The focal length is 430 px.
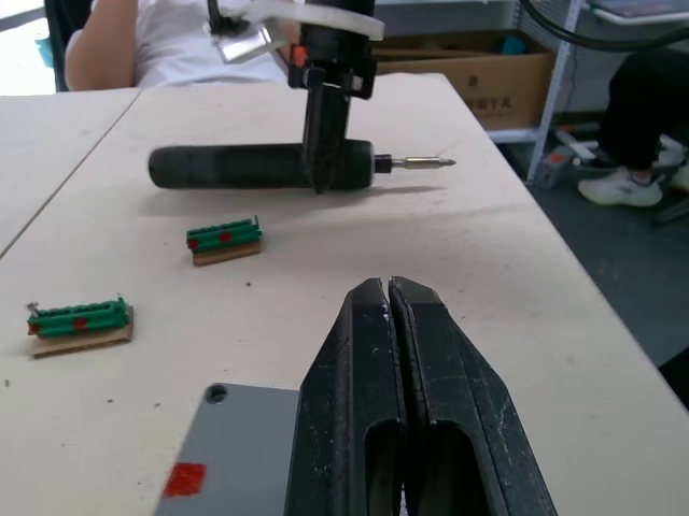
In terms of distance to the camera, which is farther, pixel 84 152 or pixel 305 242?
pixel 84 152

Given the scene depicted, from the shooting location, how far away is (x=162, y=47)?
32.39 inches

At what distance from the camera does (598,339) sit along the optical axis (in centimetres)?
22.9

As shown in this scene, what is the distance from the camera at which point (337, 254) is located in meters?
0.29

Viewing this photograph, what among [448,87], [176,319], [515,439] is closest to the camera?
[515,439]

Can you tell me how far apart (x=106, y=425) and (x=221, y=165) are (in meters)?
0.20

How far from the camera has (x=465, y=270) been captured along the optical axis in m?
0.27

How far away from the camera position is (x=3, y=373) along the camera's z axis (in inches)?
8.79

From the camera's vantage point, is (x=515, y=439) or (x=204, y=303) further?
(x=204, y=303)

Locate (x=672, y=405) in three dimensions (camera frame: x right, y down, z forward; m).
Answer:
(0.155, 0.071, 0.198)

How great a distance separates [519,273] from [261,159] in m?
0.20

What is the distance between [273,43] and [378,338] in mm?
298

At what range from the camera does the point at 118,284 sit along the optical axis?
0.27 meters

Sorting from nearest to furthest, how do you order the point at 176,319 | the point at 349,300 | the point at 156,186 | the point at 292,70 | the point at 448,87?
1. the point at 349,300
2. the point at 176,319
3. the point at 292,70
4. the point at 156,186
5. the point at 448,87

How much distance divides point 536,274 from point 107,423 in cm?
25.5

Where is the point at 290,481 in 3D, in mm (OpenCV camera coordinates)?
(-7, 29, 54)

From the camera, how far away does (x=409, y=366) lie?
67mm

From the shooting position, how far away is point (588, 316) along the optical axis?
24.1cm

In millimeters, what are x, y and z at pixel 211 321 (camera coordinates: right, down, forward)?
(-78, 38, 246)

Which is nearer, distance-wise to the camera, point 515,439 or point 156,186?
point 515,439

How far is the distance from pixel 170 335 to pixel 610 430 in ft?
0.75

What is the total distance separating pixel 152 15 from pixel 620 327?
3.162 ft

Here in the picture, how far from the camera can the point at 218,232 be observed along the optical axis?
282 mm
